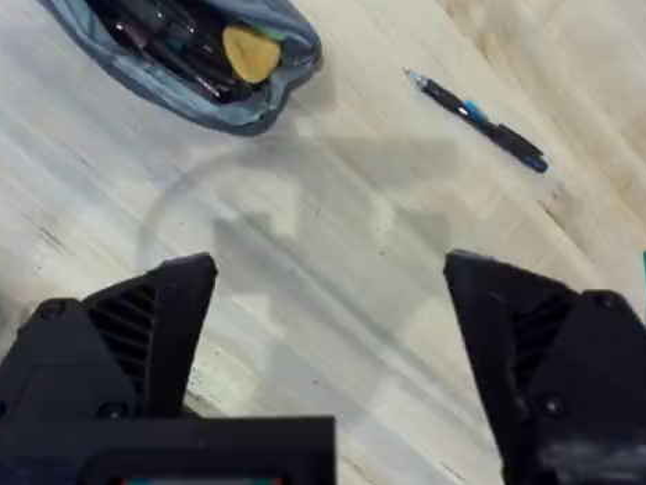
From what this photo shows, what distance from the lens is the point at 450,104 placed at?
400 millimetres

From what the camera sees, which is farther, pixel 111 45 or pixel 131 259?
pixel 131 259

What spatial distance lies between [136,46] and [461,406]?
403mm

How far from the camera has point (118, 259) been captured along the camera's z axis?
40.2 cm

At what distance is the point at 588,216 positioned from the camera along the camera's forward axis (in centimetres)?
44.4

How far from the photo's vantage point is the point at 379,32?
0.386 meters

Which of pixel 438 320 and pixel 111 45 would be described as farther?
pixel 438 320

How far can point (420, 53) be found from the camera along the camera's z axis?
0.394 metres

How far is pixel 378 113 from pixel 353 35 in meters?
0.062

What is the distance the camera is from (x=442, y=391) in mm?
466

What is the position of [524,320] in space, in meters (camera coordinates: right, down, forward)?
(0.055, 0.021, 0.140)

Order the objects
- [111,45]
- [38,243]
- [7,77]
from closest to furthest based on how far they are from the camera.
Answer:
[111,45] < [7,77] < [38,243]

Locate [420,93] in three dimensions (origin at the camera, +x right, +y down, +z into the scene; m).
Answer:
(0.077, -0.118, 0.401)

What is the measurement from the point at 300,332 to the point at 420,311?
0.347 feet

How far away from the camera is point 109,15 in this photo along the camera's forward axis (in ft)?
1.085

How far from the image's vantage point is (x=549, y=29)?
0.402 meters

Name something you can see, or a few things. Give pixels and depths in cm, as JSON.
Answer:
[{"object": "bag", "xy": [196, 52], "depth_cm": 35.1}, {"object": "dark pen", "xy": [475, 120], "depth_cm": 40.6}]

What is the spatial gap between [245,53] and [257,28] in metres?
0.019
